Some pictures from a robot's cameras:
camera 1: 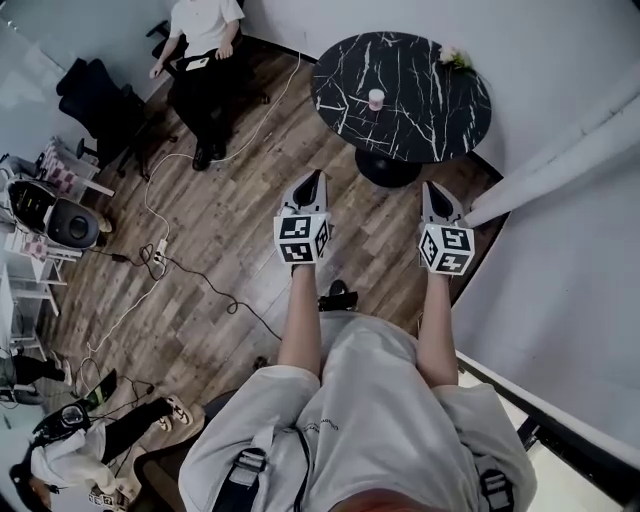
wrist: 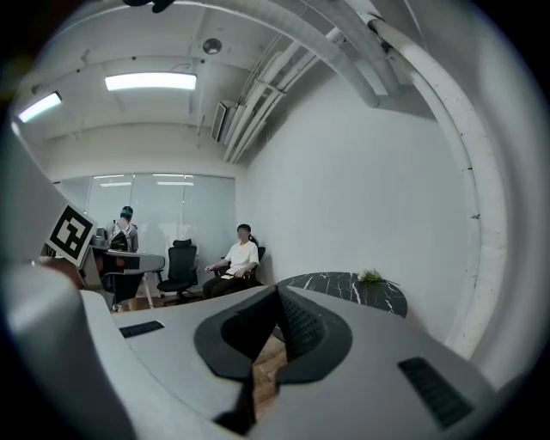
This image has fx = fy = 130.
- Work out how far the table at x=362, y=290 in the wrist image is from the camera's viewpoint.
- roughly 65 cm
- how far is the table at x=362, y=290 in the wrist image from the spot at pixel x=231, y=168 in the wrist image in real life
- roughly 319 cm
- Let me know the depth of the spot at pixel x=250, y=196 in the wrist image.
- roughly 279 cm
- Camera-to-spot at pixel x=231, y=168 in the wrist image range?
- roughly 285 cm
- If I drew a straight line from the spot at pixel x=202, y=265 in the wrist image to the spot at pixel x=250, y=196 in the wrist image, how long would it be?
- roughly 179 cm
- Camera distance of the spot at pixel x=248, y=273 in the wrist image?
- roughly 167 cm
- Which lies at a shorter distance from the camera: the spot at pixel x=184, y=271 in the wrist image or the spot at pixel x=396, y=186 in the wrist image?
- the spot at pixel x=396, y=186 in the wrist image
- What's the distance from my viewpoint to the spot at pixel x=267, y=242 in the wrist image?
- roughly 218 cm
